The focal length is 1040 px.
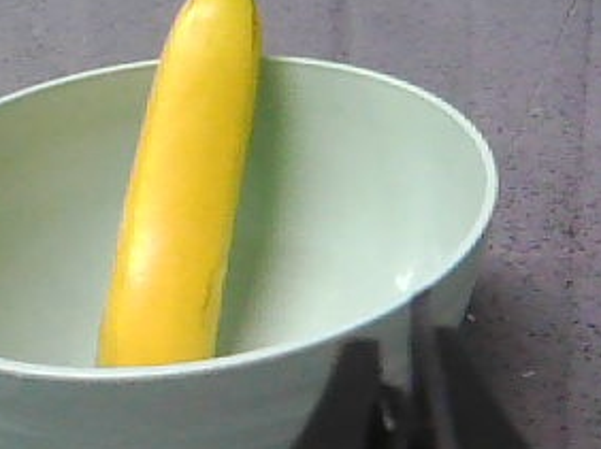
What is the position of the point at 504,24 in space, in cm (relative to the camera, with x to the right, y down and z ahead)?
(13.9, -13.6, 69.5)

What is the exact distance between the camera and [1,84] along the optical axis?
0.656m

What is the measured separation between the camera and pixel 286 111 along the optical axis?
0.417 meters

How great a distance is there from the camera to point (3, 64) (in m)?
0.683

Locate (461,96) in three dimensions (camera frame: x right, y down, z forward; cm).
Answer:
(9.4, -7.5, 60.2)

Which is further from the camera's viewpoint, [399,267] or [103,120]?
[103,120]

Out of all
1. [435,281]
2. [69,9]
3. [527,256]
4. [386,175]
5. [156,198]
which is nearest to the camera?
[435,281]

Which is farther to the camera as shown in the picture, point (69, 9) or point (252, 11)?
point (69, 9)

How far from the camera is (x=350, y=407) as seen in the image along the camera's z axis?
9.7cm

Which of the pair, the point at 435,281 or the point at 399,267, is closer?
the point at 435,281

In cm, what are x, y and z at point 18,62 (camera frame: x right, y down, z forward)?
(-18.0, -10.5, 68.5)

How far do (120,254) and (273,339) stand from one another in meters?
0.068

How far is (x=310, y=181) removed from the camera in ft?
1.388

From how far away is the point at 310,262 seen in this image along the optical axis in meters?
0.420

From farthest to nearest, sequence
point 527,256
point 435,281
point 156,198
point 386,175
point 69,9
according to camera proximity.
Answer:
point 69,9 > point 527,256 > point 386,175 > point 156,198 > point 435,281

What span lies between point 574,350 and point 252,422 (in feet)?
0.565

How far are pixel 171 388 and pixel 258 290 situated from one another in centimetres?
16.0

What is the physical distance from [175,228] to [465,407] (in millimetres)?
278

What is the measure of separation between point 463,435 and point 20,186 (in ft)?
1.109

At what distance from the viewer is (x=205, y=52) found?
1.256 ft

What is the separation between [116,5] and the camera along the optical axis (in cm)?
76.9

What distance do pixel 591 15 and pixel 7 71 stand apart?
389 mm

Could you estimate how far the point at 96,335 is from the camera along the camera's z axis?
1.332 feet
